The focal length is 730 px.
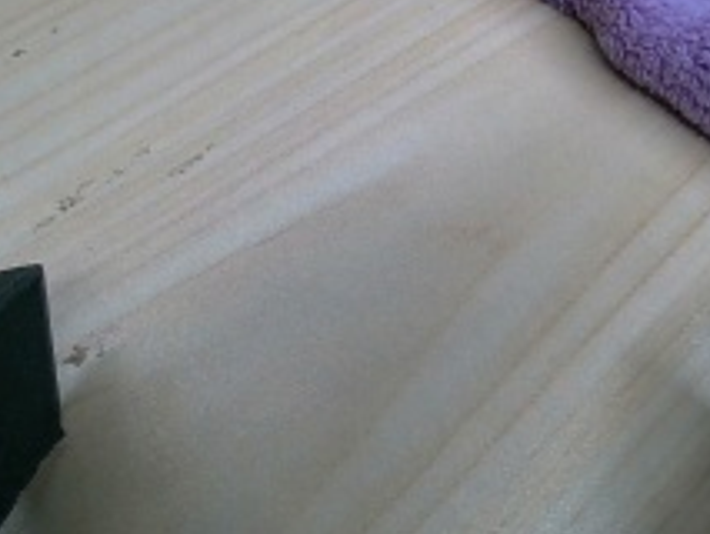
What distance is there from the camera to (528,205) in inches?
4.50

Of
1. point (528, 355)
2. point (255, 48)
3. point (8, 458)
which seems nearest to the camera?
point (8, 458)

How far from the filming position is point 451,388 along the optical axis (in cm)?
10.1

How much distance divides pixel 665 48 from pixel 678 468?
67mm

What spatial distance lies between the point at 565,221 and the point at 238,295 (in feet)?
0.169

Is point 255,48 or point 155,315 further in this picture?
point 255,48

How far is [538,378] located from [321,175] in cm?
4.5

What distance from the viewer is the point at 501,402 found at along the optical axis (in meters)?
0.101

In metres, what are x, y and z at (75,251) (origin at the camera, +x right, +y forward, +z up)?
(-0.043, 0.108, 0.002)

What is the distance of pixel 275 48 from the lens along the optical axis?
0.127m

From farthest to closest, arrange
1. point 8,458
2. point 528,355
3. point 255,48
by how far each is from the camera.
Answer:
point 255,48, point 528,355, point 8,458

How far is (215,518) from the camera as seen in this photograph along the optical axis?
93 mm

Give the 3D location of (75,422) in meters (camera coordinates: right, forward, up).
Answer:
(-0.038, 0.097, -0.021)

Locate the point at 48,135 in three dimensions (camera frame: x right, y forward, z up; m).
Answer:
(-0.051, 0.118, 0.022)

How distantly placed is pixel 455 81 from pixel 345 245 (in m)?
0.037

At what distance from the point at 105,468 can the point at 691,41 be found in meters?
0.111

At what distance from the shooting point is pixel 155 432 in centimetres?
9.7

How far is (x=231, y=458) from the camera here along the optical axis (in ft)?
0.315

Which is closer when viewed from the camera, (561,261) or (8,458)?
(8,458)

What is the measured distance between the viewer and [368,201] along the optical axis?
114mm

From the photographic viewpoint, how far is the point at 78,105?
0.395ft

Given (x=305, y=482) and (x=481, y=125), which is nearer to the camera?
(x=305, y=482)

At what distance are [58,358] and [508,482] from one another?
6.4 centimetres
